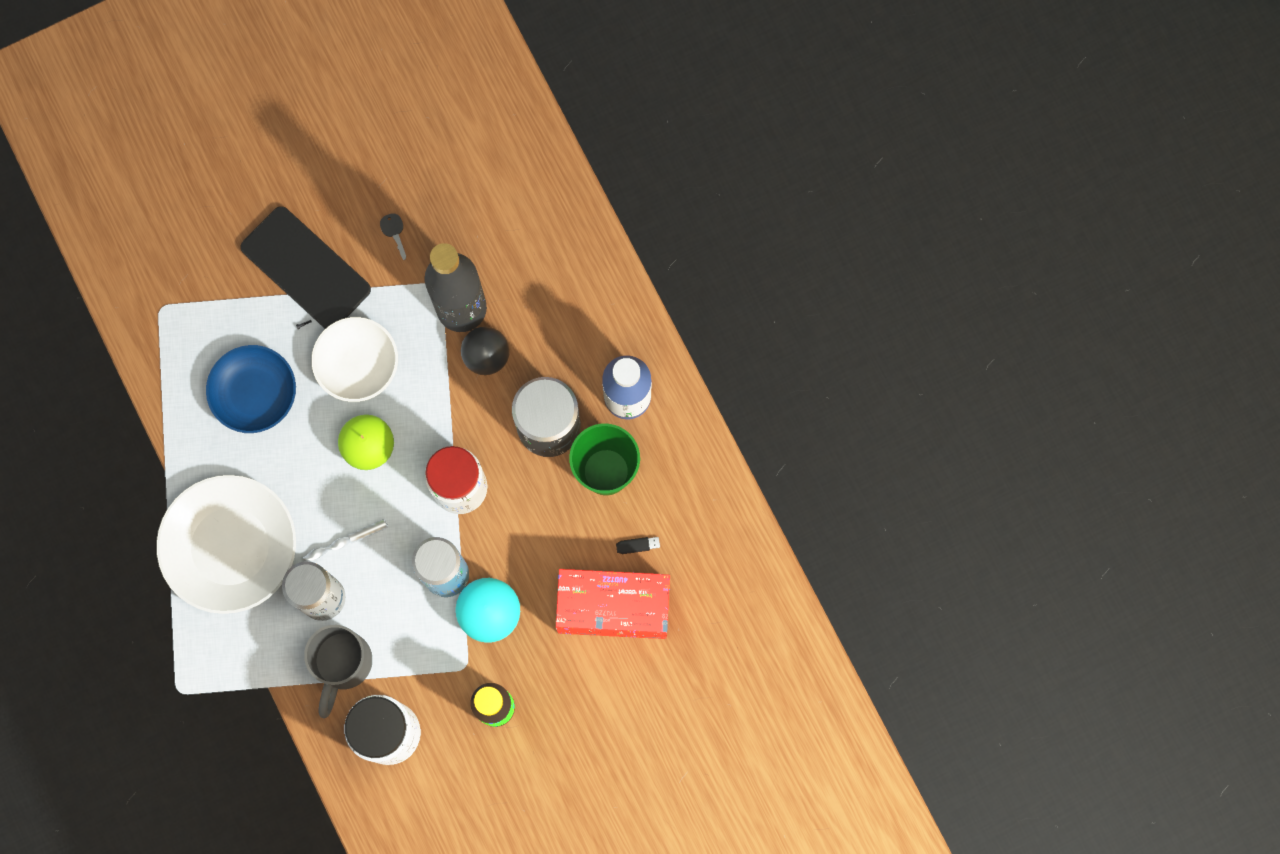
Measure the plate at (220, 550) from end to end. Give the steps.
Physical span ≈ 15.8 cm
Edge pixels: (177, 594), (275, 495)
Apparent span = sqrt((275 - 177)^2 + (594 - 495)^2) = 139 px
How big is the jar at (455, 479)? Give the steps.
Physical span ≈ 6.2 cm
Edge pixels: (431, 492), (481, 467)
Apparent span = sqrt((481 - 431)^2 + (492 - 467)^2) = 56 px
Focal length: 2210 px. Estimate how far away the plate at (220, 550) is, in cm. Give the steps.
Depth = focal length * physical span / apparent span = 2210 * 15.8 / 139 = 251.2 cm
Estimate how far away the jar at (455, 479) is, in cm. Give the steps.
Depth = focal length * physical span / apparent span = 2210 * 6.2 / 56 = 244.7 cm
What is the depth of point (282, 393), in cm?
258.1
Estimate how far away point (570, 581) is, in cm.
246.9
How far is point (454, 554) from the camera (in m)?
2.42
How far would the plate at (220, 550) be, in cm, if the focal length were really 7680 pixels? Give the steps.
Depth = focal length * physical span / apparent span = 7680 * 15.8 / 139 = 873.0 cm
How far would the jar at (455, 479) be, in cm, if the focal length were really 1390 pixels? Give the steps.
Depth = focal length * physical span / apparent span = 1390 * 6.2 / 56 = 153.9 cm
